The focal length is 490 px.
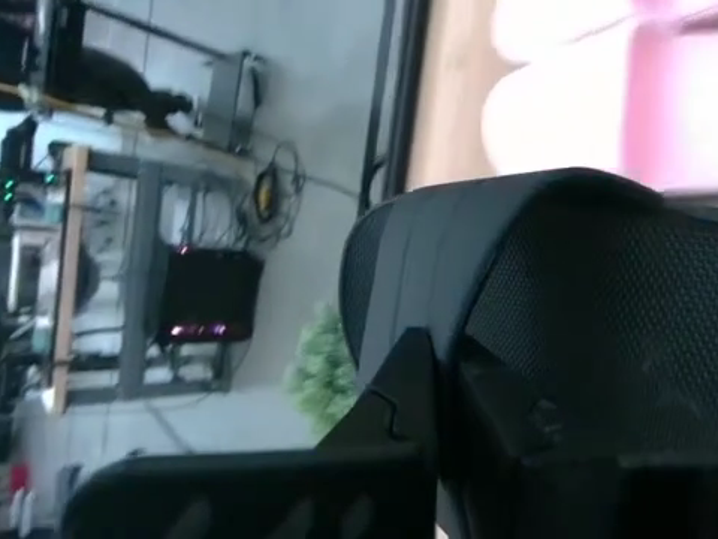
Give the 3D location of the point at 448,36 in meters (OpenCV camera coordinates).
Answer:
(0.093, -0.242, 0.498)

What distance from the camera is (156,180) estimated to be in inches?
102.56

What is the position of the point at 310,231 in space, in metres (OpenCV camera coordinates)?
(-0.222, -0.179, 2.311)

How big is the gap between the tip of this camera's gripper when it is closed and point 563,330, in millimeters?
40

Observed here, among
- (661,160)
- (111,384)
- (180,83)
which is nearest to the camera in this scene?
(661,160)

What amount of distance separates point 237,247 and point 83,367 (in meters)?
1.006

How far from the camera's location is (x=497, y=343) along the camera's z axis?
138mm

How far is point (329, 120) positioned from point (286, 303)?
2.930 feet

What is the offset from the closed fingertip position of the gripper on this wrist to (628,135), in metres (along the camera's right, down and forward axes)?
(0.120, -0.090, 0.132)

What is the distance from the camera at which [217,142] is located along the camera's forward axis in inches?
111.68

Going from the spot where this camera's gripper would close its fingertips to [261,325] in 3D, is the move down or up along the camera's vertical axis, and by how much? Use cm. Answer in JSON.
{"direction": "down", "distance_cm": 27.6}

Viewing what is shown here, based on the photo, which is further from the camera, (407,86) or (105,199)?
(105,199)

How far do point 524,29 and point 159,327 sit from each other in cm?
242.9

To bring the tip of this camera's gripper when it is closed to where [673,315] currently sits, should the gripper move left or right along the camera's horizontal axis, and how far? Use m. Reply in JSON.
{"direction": "right", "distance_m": 0.056}

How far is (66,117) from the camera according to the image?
236.4 centimetres

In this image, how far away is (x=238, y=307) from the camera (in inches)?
103.72

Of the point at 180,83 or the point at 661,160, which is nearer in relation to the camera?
the point at 661,160

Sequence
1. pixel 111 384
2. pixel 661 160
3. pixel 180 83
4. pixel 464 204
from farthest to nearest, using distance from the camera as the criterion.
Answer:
pixel 180 83 > pixel 111 384 > pixel 661 160 > pixel 464 204

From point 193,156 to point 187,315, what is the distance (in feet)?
2.851

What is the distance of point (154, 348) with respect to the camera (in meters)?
2.725

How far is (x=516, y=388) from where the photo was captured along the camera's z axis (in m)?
0.075

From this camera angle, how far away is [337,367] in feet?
1.266

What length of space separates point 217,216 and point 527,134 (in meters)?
2.712

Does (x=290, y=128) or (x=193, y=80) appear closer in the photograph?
(x=290, y=128)

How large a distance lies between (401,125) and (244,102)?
8.338ft

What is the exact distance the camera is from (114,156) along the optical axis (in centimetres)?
255.2

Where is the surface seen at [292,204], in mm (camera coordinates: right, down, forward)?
(-322, -320, 2436)
